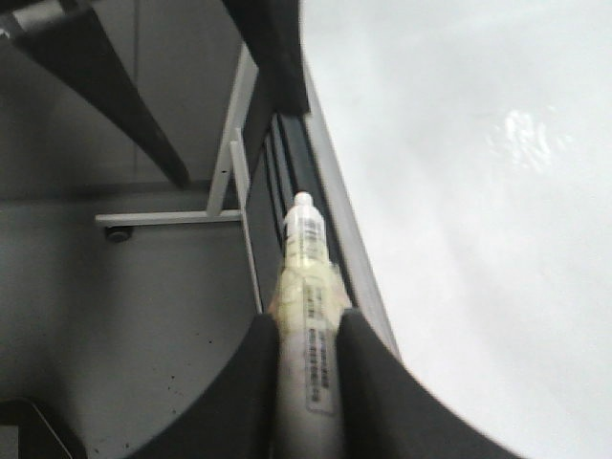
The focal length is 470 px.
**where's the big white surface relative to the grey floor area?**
The white surface is to the right of the grey floor area.

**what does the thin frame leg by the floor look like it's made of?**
It looks like painted metal.

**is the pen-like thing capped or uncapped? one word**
Uncapped

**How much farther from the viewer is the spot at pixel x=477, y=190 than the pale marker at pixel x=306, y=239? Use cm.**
19.1 centimetres.

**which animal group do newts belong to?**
Amphibians

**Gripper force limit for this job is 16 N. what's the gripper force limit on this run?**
The gripper force limit is 16 N.

